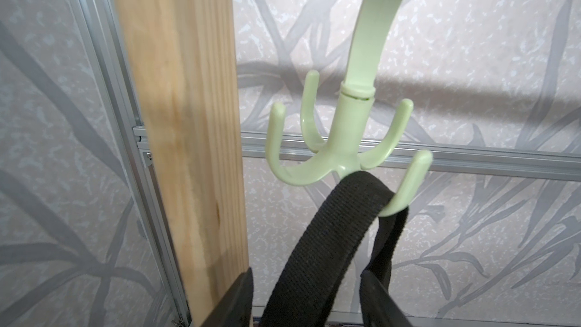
| the green hook at x=349, y=128 lateral position vs fingertips | right by 19mm |
| forward gap from the jaw tips along the gripper's axis to the green hook at x=349, y=128 | 28mm |
